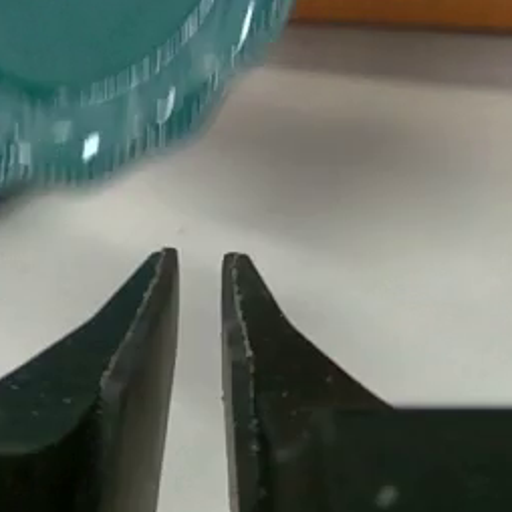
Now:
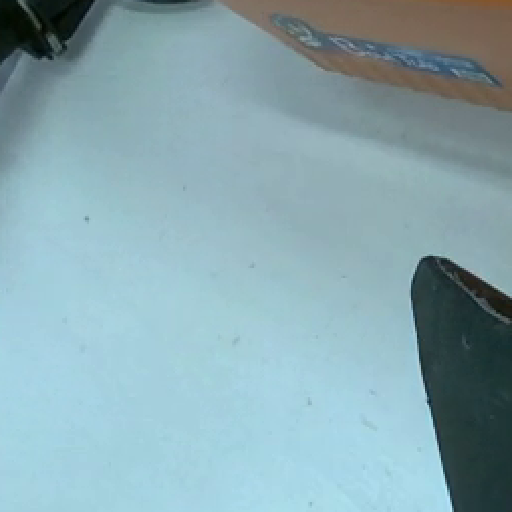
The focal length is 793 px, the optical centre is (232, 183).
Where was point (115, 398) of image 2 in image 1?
[65, 303]
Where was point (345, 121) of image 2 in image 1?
[267, 59]
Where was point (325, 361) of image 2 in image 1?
[266, 229]
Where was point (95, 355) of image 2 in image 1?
[40, 275]
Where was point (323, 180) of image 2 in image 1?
[251, 102]
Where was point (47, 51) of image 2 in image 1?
out of view
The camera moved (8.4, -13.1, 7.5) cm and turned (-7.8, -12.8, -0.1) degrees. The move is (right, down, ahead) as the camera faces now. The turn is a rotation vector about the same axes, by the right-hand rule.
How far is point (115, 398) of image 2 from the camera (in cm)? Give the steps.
Same point in image 1: (65, 303)
Lens distortion: small
Without the rotation = (65, 303) rotated by (7.8, 12.8, 0.1) degrees = (246, 192)
Shift in y = 192 - 398 = -206 px
Pixels from centre = 192 - 183 = 9 px
Depth = (focal length * move down - pixels from centre * move ahead) / shift = (793 * (-13.1) - 9 * 7.5) / (-206) = (-10388.3 - 67.5) / (-206) = -10455.8 / (-206) = 50.8 cm
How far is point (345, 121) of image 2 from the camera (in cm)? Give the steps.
Same point in image 1: (267, 59)
Lens distortion: small
Without the rotation = (267, 59) rotated by (7.8, 12.8, 0.1) degrees = (454, -62)
Shift in y = -62 - 121 = -183 px
Pixels from centre = -62 - 183 = -245 px
Depth = (focal length * move down - pixels from centre * move ahead) / shift = (793 * (-13.1) - (-245) * 7.5) / (-183) = (-10388.3 - (-1837.5)) / (-183) = -8550.8 / (-183) = 46.7 cm
